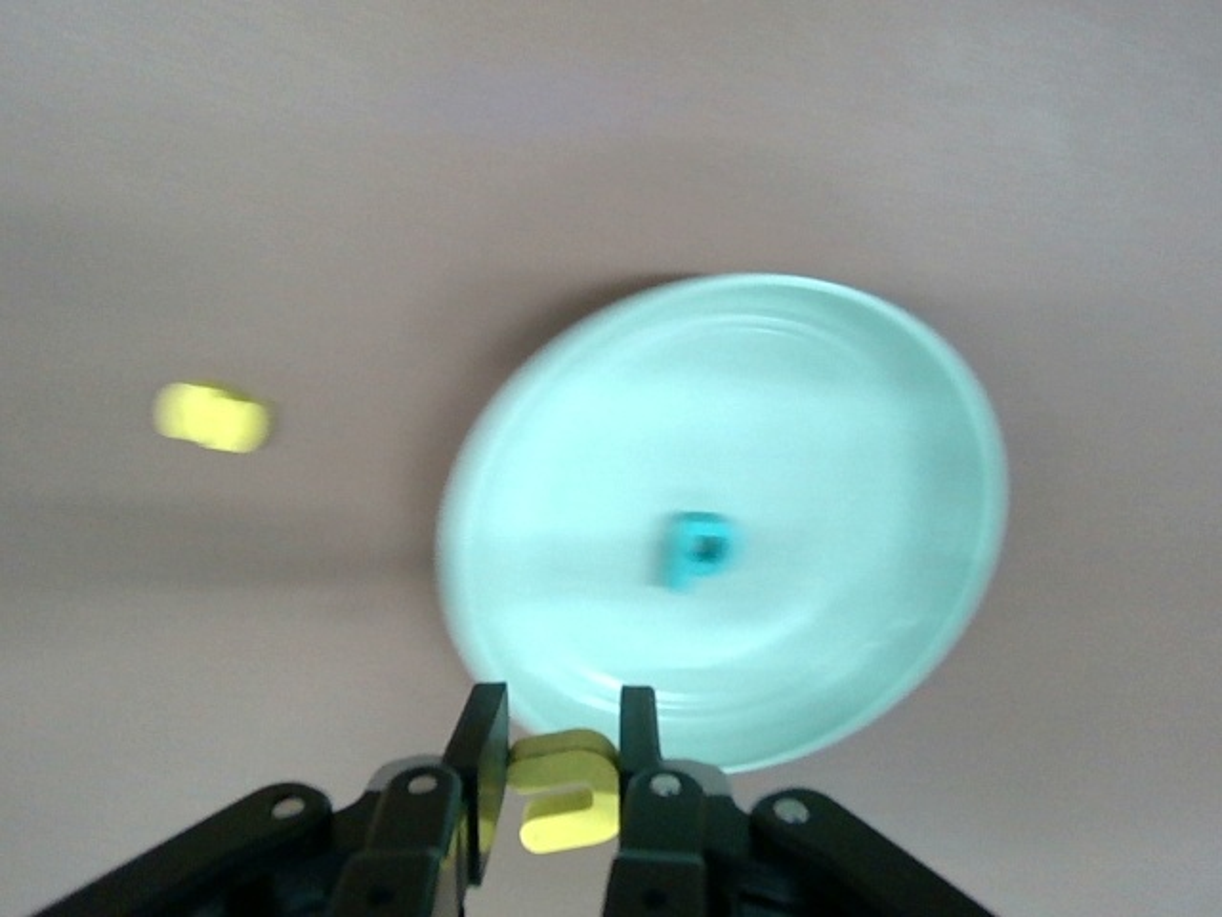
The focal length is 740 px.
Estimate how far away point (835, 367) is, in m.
0.261
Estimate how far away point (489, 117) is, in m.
0.222
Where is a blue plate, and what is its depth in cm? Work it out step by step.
Pixel: (728, 501)
Endpoints: (457, 462), (991, 568)
Size in the image = √((991 - 457)² + (568 - 462)²) = 544 px
Real size ≈ 20.6 cm
Depth = focal length · real size / size in the image = 740 · 20.6 / 544 = 28.0 cm
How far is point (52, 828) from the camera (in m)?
0.293
